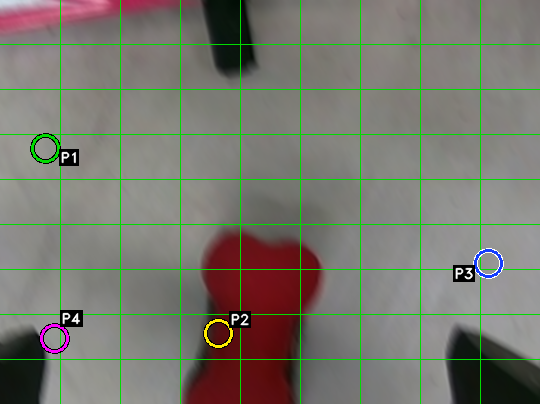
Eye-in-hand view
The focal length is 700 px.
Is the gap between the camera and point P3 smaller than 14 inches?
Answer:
yes
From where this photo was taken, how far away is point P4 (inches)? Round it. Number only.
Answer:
10
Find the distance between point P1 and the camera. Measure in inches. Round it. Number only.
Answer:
10
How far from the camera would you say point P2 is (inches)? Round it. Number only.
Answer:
9
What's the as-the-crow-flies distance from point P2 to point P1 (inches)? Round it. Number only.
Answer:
4
